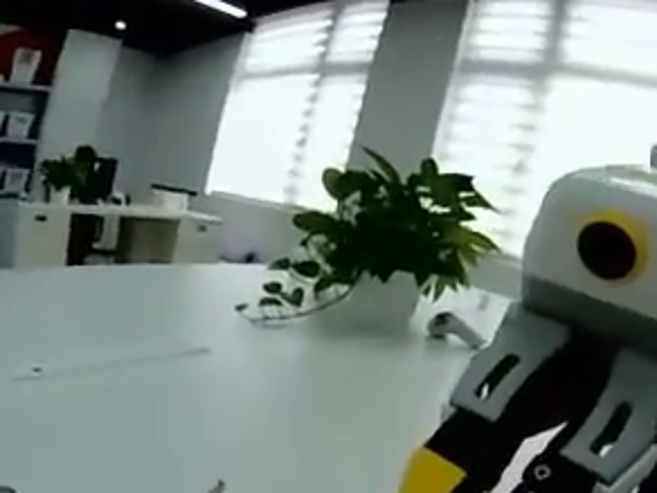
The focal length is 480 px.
Work out which of the spot at [232, 176] and the spot at [626, 100] is closer to the camera.
Answer: The spot at [626, 100].
Work out which of the spot at [217, 120] and the spot at [619, 68] is closer to the camera.
Answer: The spot at [619, 68].
Work out which of the spot at [527, 181] and the spot at [23, 104] is closer to the camera.
Answer: The spot at [527, 181].
For the log: distance between the spot at [626, 100] and the spot at [217, 120]? A rough figure will do.
Answer: 12 feet.
